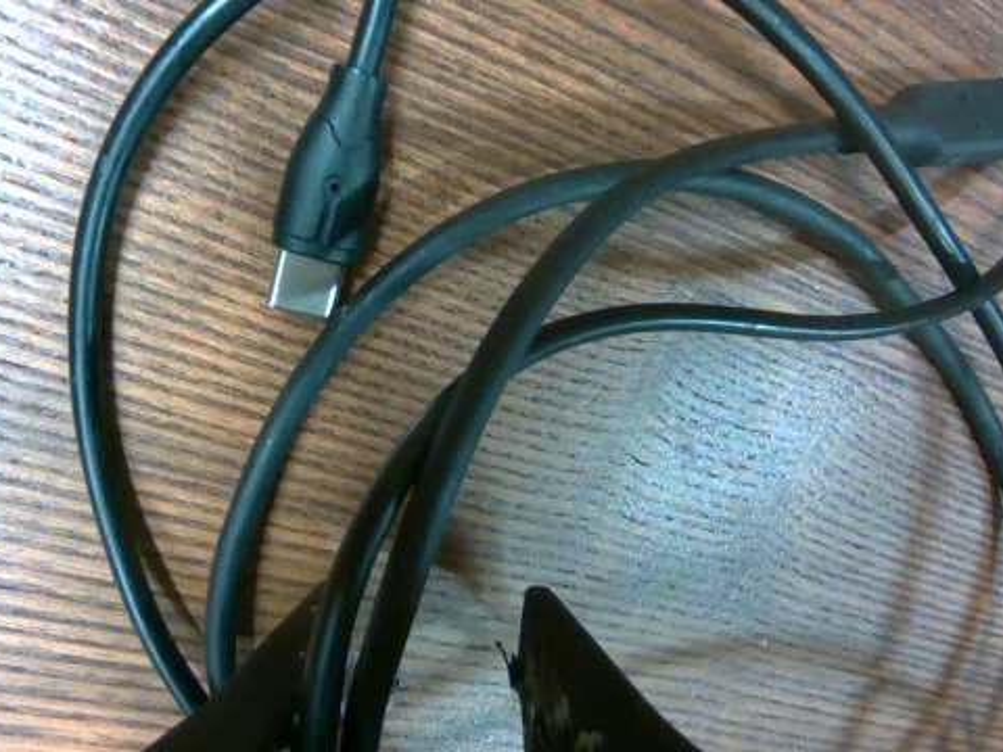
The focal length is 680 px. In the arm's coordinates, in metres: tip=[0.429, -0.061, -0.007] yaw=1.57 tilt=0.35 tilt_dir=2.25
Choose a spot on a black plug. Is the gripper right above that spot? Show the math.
Black plug: at (331, 176)
Spot straight below the gripper: (424, 594)
Error right in the image ≈ -0.014 m
Error up in the image ≈ 0.059 m
Image right, in the arm's axes = (cos(yaw), sin(yaw)) = (cos(1.57), sin(1.57)) = (0.001, 1.000)
Image up, in the arm's axes = (-sin(yaw), cos(yaw)) = (-1.000, 0.001)
Move = error right · image right + error up · image up = -0.014 · (0.001, 1.000) + 0.059 · (-1.000, 0.001) = (-0.059, -0.014) m
Goal = tip + move = (0.429, -0.061) + (-0.059, -0.014) = (0.370, -0.075) m
Distance to move = √((-0.059)² + (-0.014)²) = 0.061 m
Lined up (within 0.02 m)? 0.061 ≥ 0.02, so no
